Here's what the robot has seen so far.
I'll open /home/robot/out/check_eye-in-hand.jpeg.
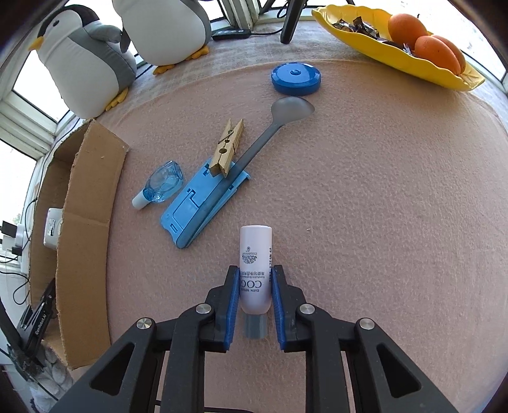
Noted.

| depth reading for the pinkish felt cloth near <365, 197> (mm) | 125 |
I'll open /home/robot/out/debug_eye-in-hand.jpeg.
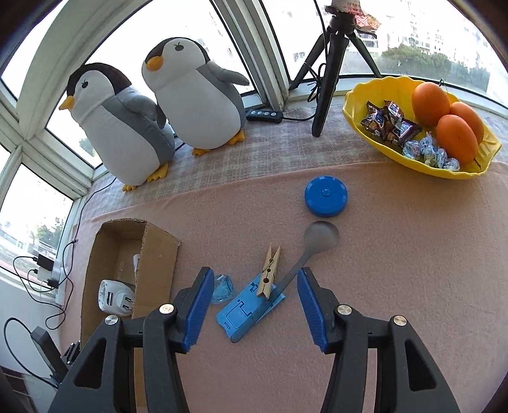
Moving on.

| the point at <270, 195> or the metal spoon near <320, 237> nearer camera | metal spoon near <320, 237> |
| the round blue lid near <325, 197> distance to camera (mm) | 207 |
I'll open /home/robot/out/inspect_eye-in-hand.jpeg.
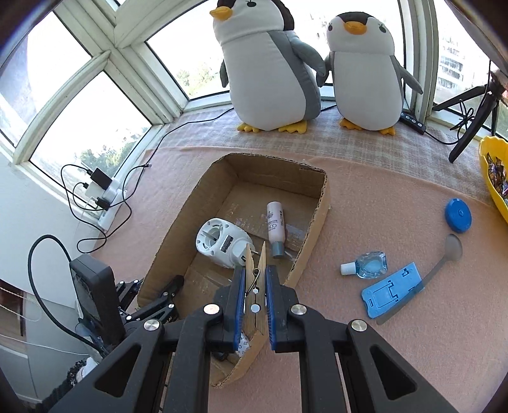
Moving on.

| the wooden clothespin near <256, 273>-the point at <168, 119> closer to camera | wooden clothespin near <256, 273> |
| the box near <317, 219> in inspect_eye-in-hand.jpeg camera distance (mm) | 194 |
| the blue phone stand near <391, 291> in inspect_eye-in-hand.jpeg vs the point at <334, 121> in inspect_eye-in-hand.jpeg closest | blue phone stand near <391, 291> in inspect_eye-in-hand.jpeg |
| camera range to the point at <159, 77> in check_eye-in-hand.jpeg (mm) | 231 |
